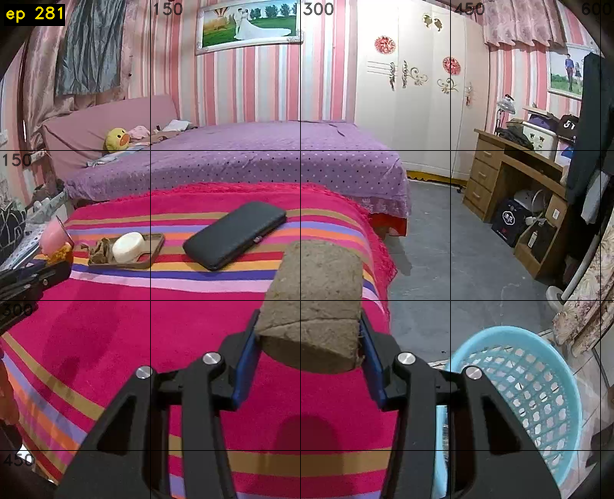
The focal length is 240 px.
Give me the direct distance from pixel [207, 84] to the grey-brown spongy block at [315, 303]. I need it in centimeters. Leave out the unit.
323
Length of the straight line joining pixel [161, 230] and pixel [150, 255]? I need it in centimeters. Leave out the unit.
6
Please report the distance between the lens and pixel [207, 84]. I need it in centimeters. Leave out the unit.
221
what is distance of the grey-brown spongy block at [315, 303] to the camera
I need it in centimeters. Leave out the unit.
10
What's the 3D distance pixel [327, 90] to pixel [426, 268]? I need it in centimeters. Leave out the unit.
236
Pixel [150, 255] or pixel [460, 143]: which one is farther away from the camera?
pixel [460, 143]
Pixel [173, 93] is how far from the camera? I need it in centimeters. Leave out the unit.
221
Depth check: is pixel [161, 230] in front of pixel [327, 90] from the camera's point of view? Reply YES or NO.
YES
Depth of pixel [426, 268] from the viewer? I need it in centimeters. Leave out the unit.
109
